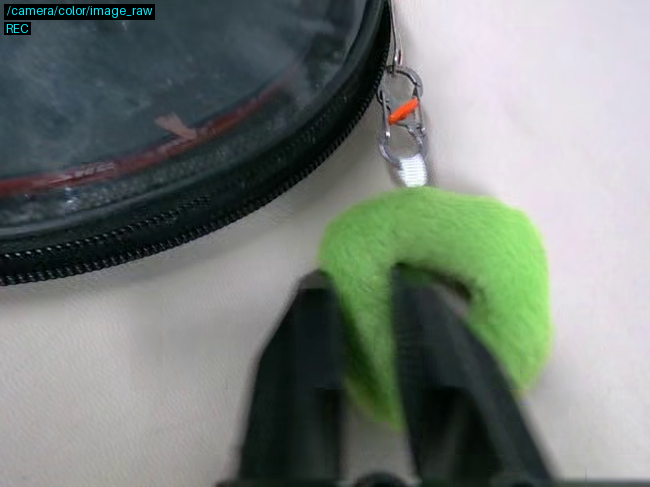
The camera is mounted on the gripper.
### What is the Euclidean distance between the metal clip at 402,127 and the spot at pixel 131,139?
about 7.4 centimetres

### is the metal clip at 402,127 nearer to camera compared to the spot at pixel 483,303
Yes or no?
no

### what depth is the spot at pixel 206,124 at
about 9.3 centimetres

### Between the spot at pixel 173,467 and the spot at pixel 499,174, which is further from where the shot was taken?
the spot at pixel 499,174

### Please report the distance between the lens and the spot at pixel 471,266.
about 9.2 centimetres

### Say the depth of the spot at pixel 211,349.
about 9.5 centimetres

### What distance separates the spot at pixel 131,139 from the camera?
about 9.0 centimetres

